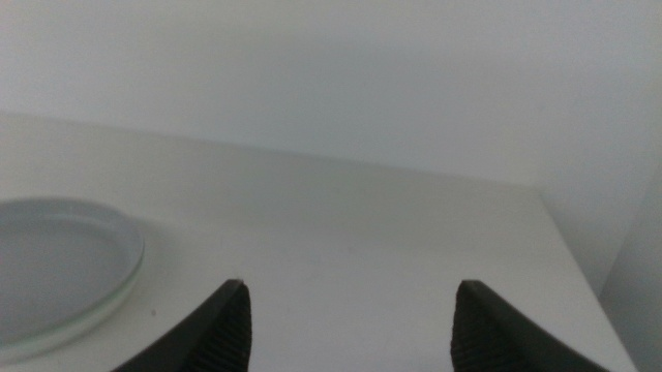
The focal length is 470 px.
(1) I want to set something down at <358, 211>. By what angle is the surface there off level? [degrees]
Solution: 0
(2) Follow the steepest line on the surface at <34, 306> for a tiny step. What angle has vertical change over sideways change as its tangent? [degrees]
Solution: 2
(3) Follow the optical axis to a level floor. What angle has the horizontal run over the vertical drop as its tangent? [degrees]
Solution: 63
